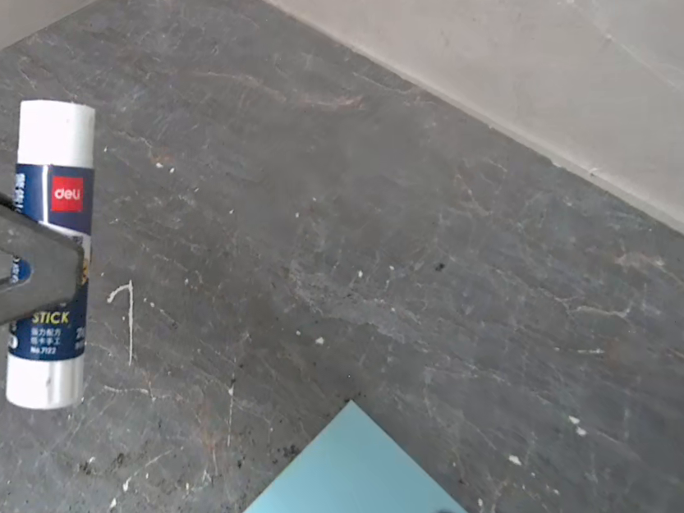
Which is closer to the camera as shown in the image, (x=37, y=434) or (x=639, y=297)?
(x=37, y=434)

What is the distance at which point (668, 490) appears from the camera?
0.434 m

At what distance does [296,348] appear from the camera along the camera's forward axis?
16.80 inches

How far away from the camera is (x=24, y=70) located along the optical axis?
539 millimetres

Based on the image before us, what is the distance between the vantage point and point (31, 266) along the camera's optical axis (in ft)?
0.463

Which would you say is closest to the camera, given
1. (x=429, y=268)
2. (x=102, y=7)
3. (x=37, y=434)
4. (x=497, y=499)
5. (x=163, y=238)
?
(x=37, y=434)

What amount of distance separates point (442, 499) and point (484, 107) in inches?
15.21

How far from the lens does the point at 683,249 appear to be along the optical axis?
0.557 m

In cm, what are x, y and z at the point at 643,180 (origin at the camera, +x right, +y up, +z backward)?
(24.7, 6.5, -59.2)

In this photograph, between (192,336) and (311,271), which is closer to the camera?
(192,336)

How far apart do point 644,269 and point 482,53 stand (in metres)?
0.228

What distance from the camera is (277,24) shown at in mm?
659

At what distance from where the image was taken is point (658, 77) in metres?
0.543

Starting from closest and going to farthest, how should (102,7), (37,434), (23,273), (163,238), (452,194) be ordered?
(23,273) < (37,434) < (163,238) < (452,194) < (102,7)

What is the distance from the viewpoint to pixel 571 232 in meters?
0.546

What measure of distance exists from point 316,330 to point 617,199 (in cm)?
29.9

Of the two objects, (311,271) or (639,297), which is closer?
(311,271)

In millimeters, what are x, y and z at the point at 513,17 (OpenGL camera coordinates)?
(146, 208, -573)

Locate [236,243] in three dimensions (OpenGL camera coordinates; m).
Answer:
(-0.092, 0.010, -0.468)

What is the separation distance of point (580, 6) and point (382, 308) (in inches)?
11.65

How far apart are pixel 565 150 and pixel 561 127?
0.87 inches

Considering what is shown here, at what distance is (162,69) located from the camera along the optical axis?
579 mm

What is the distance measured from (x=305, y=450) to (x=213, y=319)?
4.32 inches
